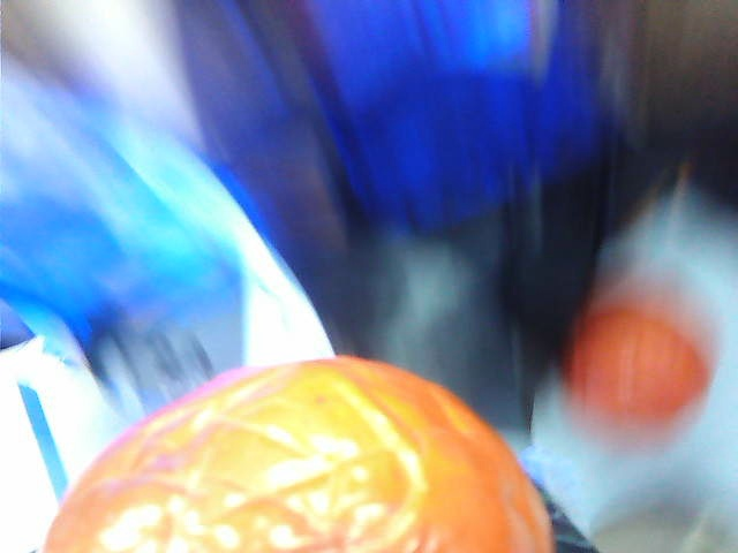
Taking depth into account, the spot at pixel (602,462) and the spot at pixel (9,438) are 44 cm apart.
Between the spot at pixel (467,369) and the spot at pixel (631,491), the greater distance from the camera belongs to the spot at pixel (467,369).
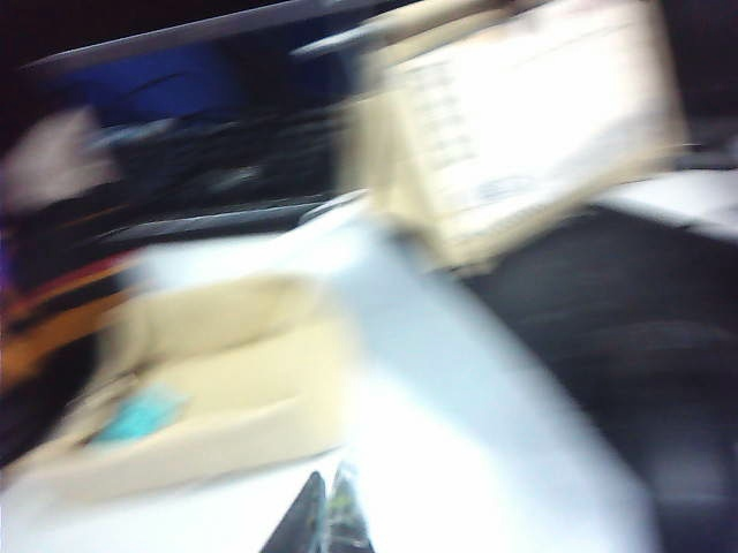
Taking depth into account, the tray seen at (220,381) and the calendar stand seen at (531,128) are 24 cm apart.
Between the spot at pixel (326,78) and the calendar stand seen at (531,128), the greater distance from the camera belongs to the spot at pixel (326,78).
